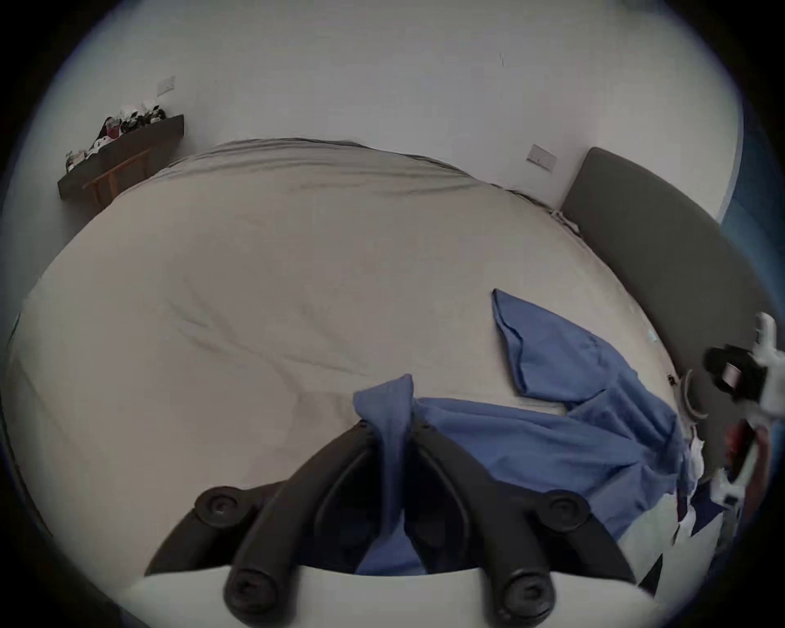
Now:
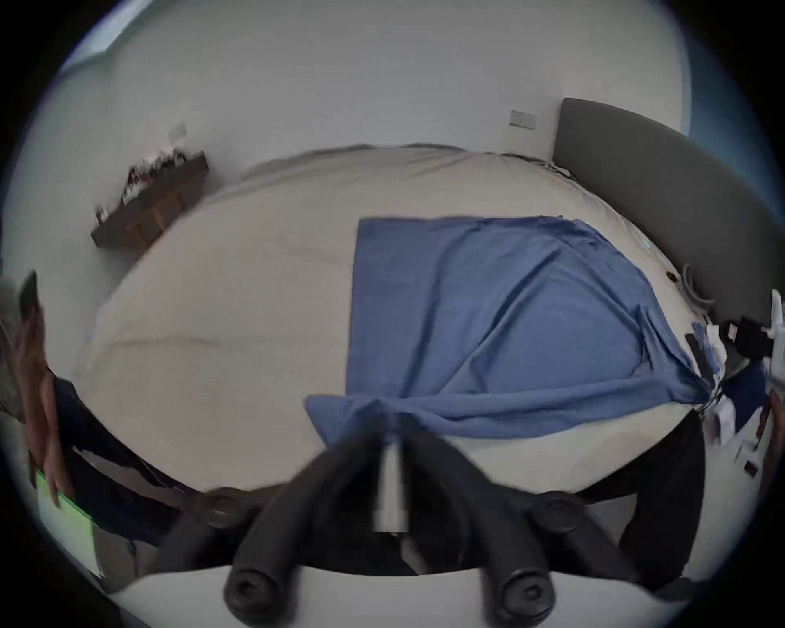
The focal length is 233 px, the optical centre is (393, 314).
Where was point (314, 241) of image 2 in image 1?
[208, 293]
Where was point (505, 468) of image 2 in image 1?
out of view
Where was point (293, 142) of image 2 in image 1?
[278, 123]
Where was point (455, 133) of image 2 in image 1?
[462, 155]
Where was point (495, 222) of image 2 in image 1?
[504, 305]
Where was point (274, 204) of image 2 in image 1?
[206, 202]
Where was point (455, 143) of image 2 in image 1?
[460, 165]
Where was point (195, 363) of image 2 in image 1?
out of view
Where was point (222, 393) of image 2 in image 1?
out of view
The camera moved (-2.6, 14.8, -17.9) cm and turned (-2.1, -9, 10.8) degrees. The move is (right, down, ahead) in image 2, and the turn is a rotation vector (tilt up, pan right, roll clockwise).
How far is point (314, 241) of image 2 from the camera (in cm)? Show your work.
In image 1: (208, 293)
Lens distortion: too large to triangulate
Depth by eye ≈ 42.3 cm
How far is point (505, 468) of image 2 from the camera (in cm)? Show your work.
In image 1: out of view, so can't triangulate
Depth by eye ≈ 17.1 cm
